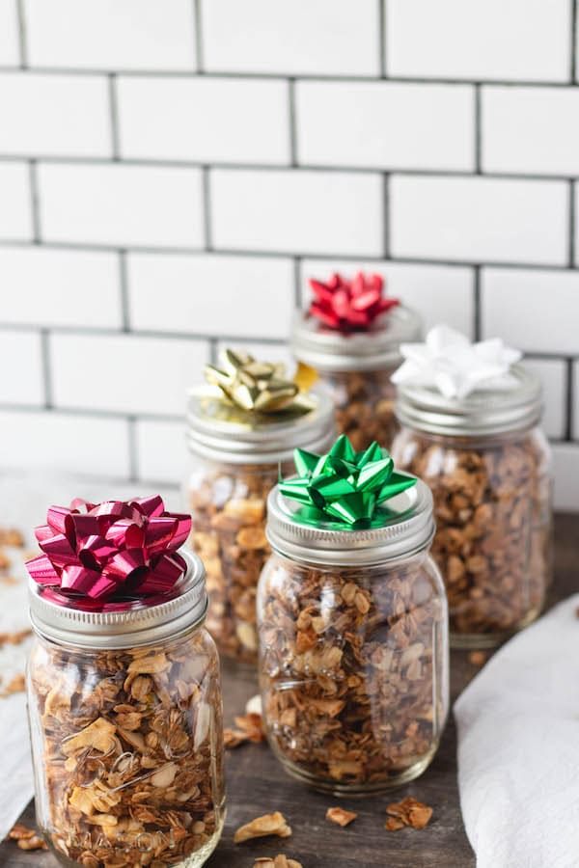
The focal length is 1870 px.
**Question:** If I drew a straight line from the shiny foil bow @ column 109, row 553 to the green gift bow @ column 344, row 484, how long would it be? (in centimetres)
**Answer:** 11.2 centimetres

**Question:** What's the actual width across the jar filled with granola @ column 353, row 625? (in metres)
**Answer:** 0.081 metres

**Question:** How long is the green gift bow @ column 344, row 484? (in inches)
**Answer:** 2.3 inches

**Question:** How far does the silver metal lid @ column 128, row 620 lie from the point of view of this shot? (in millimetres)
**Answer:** 745 millimetres

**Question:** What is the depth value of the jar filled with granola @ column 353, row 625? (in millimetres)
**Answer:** 808 millimetres

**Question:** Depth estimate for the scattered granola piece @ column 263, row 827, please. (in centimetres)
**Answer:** 80.3 centimetres

